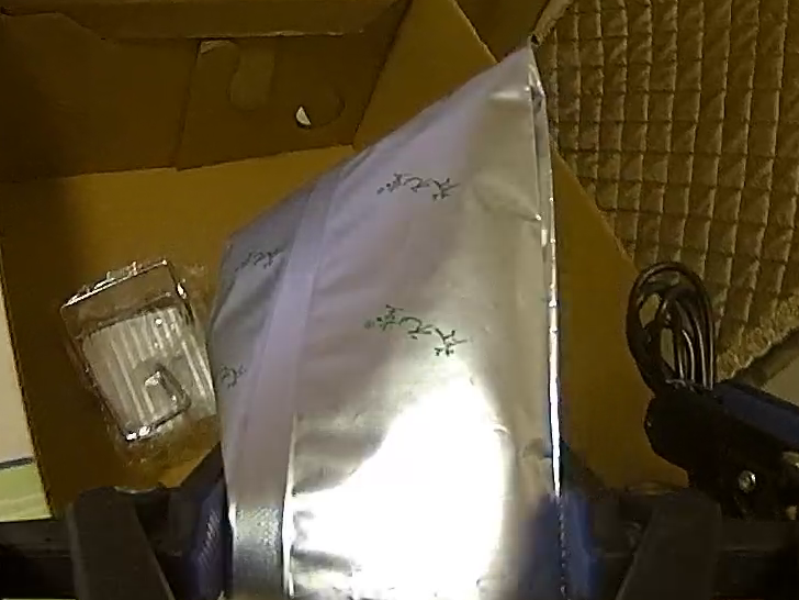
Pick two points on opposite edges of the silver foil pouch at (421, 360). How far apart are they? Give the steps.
True size: about 5.8 cm
Edges: (211, 360), (558, 360)
Size in the image = 558 - 211 = 347 px
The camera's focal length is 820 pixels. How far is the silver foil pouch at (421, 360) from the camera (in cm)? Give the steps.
Depth = focal length * true size / size in the image = 820 * 5.8 / 347 = 13.7 cm
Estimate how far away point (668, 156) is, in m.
0.733
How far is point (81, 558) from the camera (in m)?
0.082
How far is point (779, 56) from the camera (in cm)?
62.7
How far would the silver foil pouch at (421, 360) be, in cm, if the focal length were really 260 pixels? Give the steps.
Depth = focal length * true size / size in the image = 260 * 5.8 / 347 = 4.3 cm
